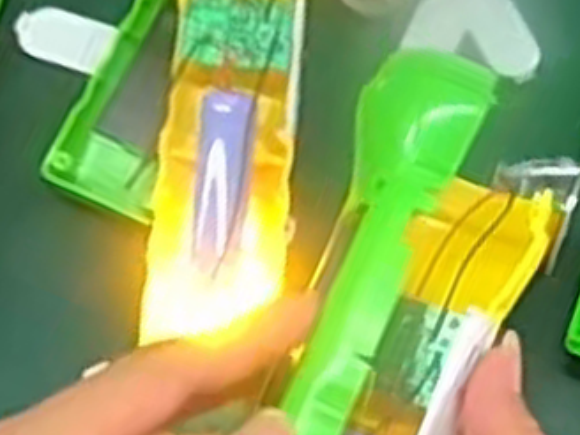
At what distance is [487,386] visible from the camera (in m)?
0.325

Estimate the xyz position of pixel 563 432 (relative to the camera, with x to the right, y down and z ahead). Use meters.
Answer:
(0.084, 0.067, 0.402)

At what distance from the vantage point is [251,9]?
0.441 meters

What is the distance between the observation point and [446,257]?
341 mm

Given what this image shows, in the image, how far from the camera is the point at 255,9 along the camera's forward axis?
1.446 feet

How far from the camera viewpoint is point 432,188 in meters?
0.337

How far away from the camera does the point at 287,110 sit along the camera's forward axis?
1.418 ft

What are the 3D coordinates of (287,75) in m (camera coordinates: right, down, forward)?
(0.000, -0.046, 0.435)

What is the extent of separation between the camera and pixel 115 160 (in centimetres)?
46.8

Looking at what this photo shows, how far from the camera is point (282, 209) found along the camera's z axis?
43.2 cm

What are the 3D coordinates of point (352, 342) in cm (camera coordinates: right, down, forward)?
(1.6, 3.1, 32.8)

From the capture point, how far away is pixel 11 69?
48.8cm

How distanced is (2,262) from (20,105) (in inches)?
2.22
